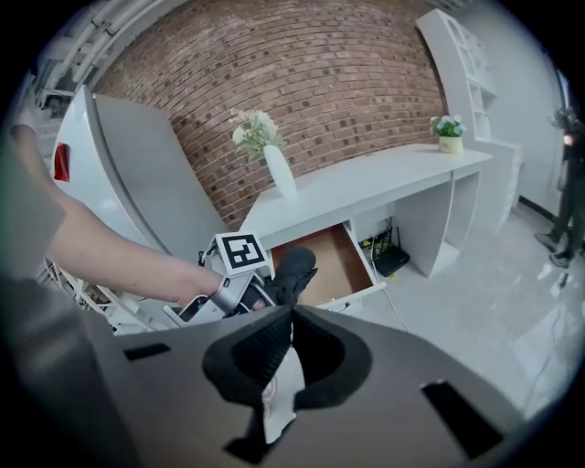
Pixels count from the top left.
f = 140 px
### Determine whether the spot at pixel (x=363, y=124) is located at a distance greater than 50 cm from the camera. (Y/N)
Y

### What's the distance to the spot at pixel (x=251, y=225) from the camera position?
About 42.2 cm

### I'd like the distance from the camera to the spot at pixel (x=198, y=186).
About 70.6 cm

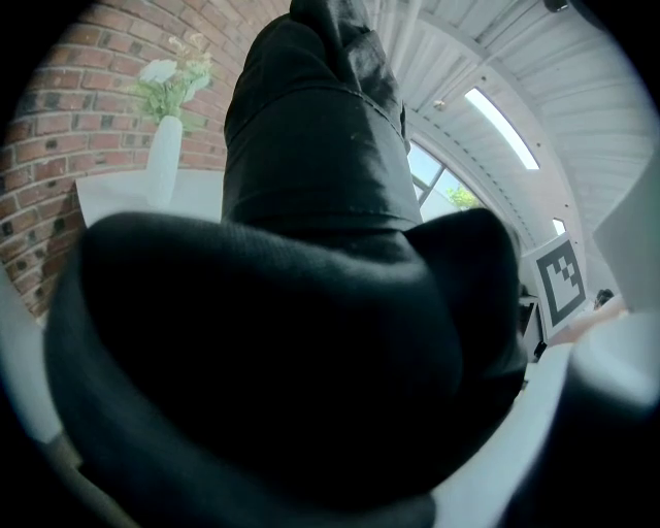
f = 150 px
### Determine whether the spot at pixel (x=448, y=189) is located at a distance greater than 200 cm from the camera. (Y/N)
Y

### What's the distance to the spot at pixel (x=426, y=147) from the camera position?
About 244.2 cm

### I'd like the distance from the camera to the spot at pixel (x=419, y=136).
About 224.6 cm

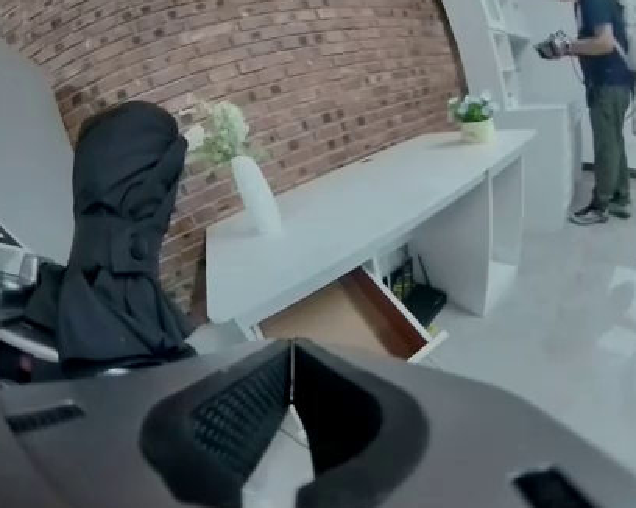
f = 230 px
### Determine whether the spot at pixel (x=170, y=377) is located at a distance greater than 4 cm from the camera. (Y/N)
Y

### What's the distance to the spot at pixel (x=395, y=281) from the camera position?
About 128.4 cm

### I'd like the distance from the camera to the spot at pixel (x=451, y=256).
About 98.2 cm

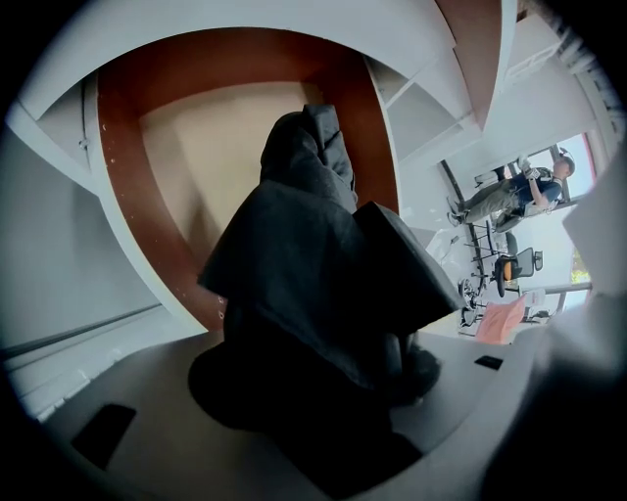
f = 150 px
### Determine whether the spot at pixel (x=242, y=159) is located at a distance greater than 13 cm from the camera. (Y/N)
Y

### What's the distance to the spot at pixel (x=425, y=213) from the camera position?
About 126.1 cm

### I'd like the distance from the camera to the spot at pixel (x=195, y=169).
About 13.2 cm

